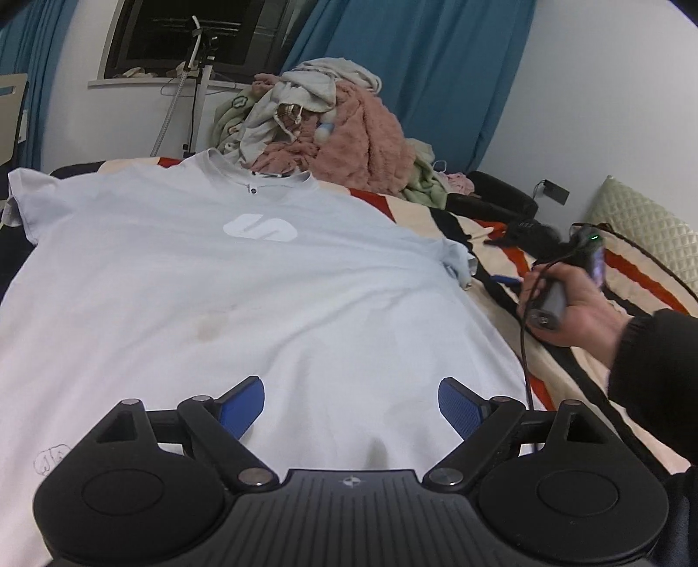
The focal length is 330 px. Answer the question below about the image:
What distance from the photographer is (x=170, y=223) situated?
34.7cm

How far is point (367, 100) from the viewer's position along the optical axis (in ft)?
3.590

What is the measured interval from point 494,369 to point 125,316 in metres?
0.359

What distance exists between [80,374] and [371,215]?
20.05 inches

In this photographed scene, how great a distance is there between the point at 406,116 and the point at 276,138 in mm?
915

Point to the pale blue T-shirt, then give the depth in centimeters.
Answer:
(244, 297), 28.7 centimeters

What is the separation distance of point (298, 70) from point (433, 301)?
133.0 cm

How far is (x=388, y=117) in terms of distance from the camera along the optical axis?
3.934 ft

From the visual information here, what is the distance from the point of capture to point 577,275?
1.013ft

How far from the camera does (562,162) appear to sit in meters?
1.456

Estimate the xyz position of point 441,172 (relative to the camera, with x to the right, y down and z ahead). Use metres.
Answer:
(0.490, -0.720, 1.646)

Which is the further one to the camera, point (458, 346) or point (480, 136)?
point (480, 136)

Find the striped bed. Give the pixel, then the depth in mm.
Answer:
(563, 380), 377 mm

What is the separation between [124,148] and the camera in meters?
1.200

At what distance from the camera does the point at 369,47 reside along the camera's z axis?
4.346 feet

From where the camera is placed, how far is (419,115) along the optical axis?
1678mm

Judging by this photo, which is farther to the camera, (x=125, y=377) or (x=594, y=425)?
(x=125, y=377)

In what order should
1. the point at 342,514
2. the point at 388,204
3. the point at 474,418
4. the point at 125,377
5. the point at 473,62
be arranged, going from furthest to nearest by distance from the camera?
the point at 473,62 → the point at 388,204 → the point at 125,377 → the point at 474,418 → the point at 342,514

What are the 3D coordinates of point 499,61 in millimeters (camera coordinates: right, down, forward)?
(977, -1606, 1539)
